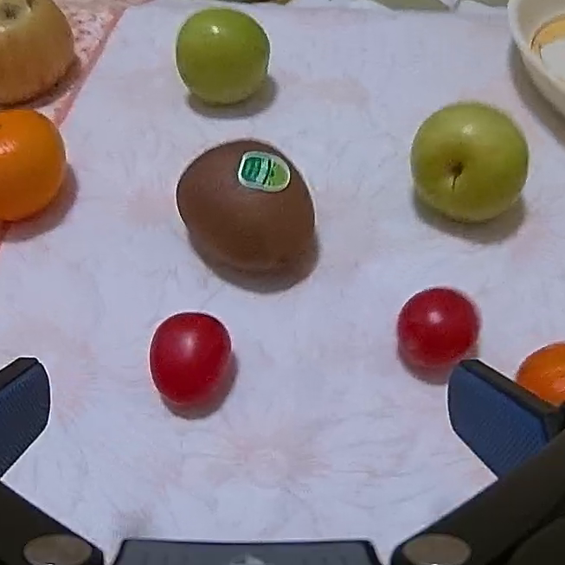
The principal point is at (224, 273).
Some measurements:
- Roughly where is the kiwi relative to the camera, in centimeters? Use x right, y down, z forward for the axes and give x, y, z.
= [-0.1, -0.6, 25.8]
